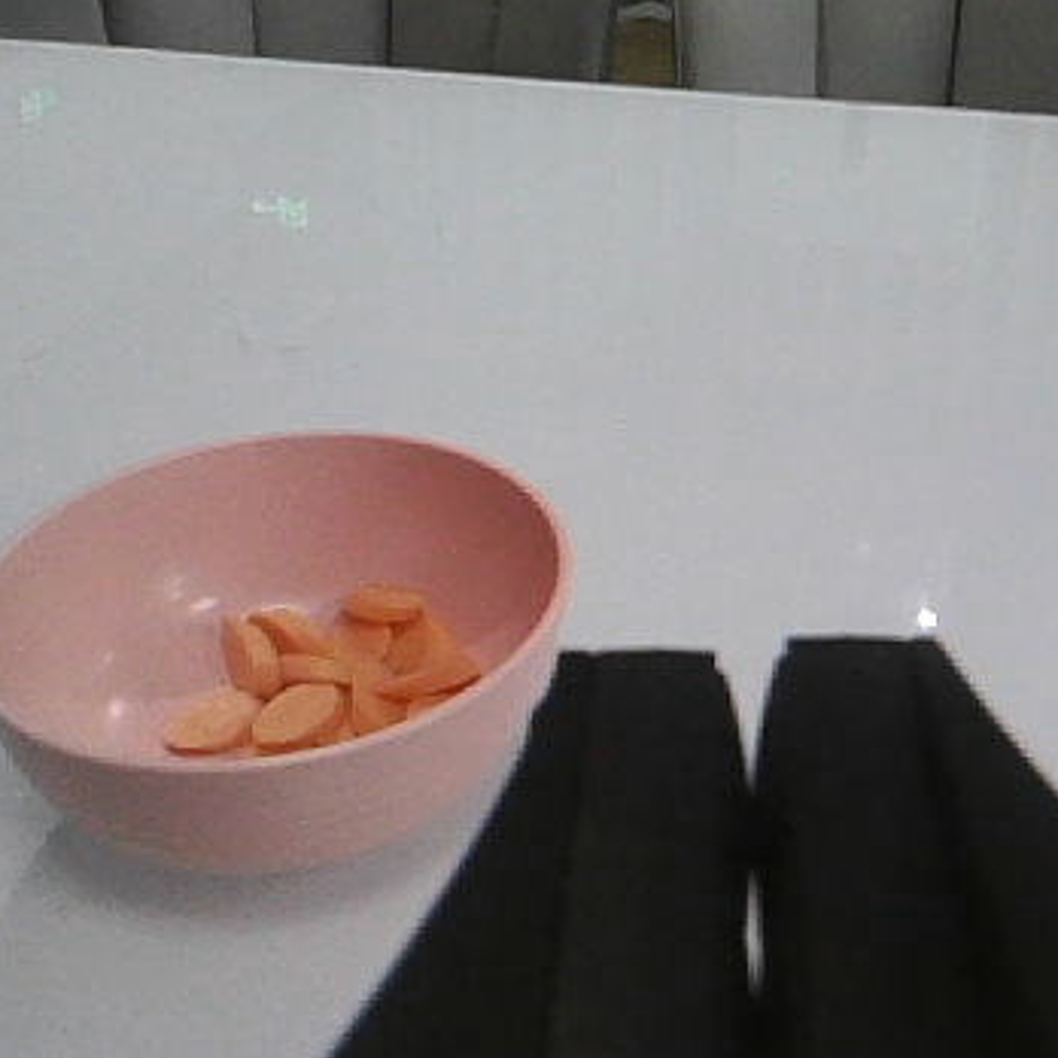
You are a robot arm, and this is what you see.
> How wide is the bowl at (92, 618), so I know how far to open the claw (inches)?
4.9 in, roughly.
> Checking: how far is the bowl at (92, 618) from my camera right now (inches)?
Around 14.7 in.
